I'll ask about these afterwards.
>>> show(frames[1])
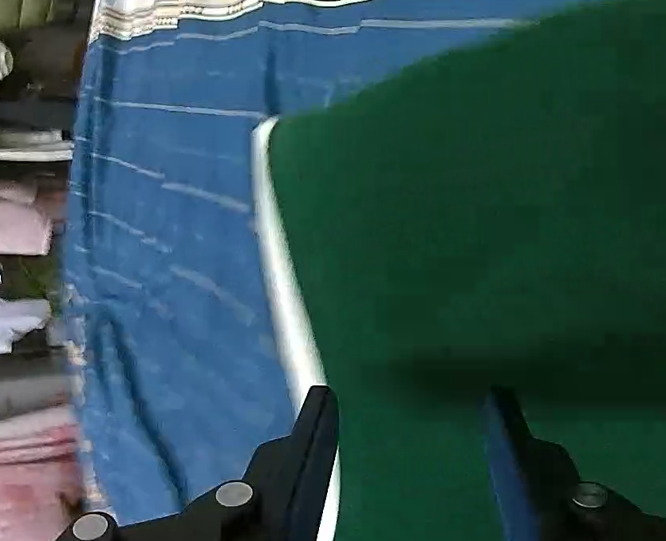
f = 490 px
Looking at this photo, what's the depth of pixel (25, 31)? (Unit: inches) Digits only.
37.8
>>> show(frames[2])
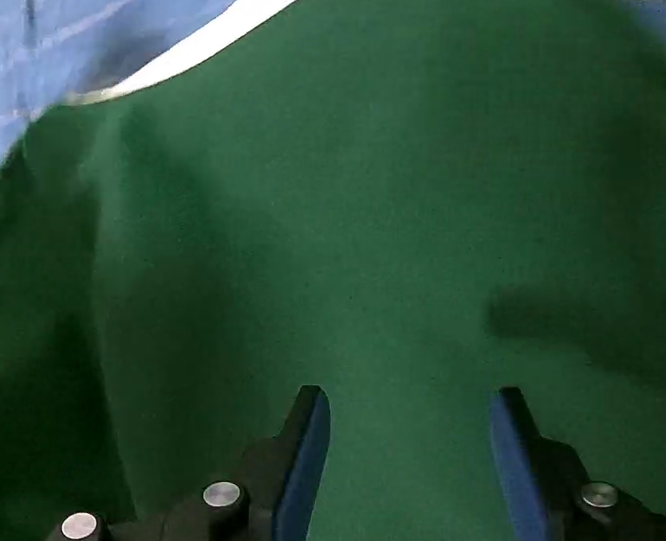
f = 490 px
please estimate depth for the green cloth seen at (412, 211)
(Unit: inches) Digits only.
5.9
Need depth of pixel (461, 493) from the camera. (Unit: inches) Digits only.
6.0
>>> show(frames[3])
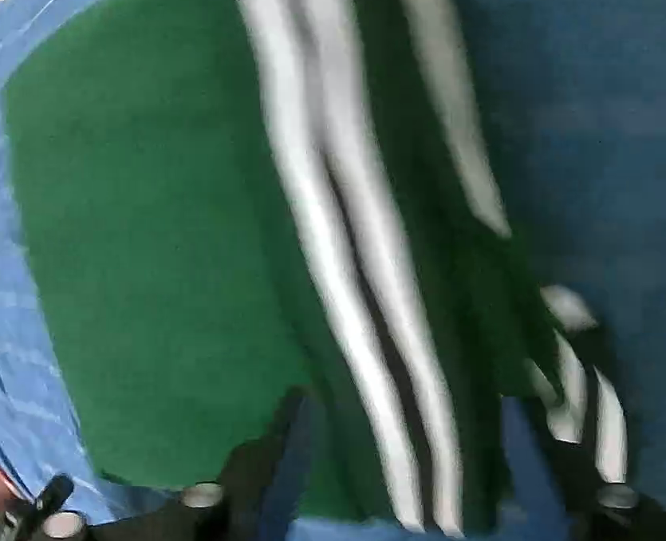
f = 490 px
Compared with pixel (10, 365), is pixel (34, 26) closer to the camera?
Yes.
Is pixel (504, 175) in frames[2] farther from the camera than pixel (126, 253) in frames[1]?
No.
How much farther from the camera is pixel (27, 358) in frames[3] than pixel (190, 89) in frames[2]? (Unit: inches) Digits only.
7.4
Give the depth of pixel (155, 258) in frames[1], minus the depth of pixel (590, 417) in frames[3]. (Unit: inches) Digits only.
11.3
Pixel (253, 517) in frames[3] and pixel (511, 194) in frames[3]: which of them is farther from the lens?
pixel (511, 194) in frames[3]
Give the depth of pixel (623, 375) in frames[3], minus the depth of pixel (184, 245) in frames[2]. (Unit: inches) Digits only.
-3.0
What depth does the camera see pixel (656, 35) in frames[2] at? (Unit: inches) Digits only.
4.0
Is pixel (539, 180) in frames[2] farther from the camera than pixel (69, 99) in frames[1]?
No.
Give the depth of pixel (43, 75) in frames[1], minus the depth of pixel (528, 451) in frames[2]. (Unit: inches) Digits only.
41.1
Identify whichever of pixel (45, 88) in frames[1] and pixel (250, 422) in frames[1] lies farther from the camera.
pixel (45, 88) in frames[1]
